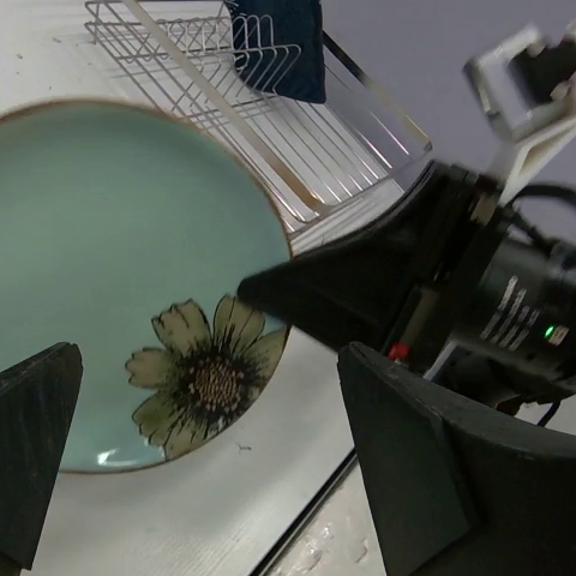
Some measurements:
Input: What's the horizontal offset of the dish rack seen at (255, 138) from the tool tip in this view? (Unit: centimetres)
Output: right: 3.5
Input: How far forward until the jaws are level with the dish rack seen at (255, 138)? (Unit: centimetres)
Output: 34.2
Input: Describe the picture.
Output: A robot gripper holds the edge of a pale green plate with a flower design above a white surface, with a metal wire rack behind it.
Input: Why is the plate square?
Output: The plate isn't square; it's round.
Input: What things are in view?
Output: Plate, wire rack, dark blue item, robot arm, gripper fingers
